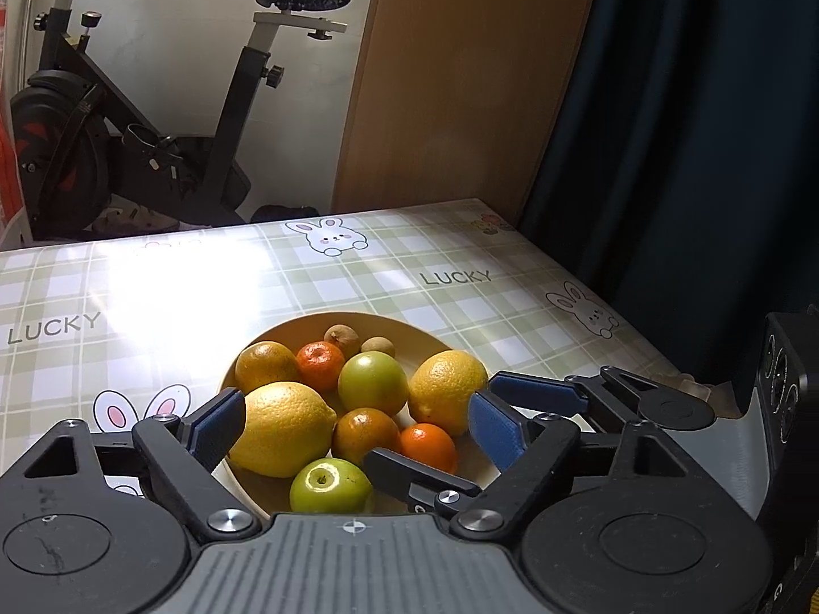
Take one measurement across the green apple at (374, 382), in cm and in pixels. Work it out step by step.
True span: about 4.5 cm
Edge pixels: (338, 378), (407, 386)
Span in the image = sqrt((407 - 338)^2 + (386 - 378)^2) = 69 px
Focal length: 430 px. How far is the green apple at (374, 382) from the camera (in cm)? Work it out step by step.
Distance = focal length * true span / span in the image = 430 * 4.5 / 69 = 28.0 cm
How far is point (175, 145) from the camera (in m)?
0.810
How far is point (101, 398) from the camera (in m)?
0.260
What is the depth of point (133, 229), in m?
1.180
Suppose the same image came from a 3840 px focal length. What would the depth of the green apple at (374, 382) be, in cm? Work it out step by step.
Distance = focal length * true span / span in the image = 3840 * 4.5 / 69 = 250.4 cm
